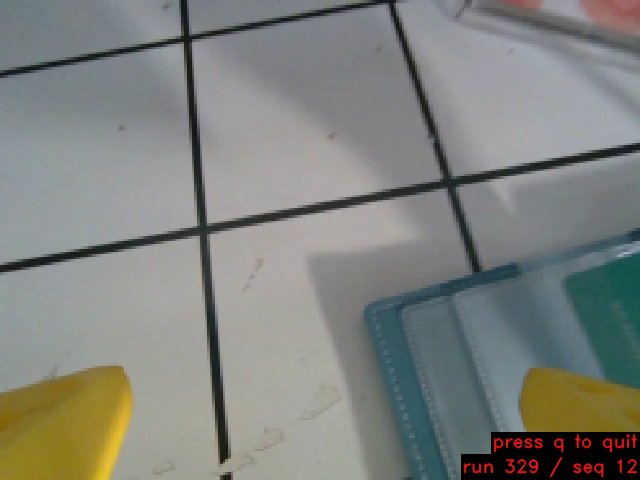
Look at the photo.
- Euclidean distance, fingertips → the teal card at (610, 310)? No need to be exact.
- Approx. 11 centimeters.
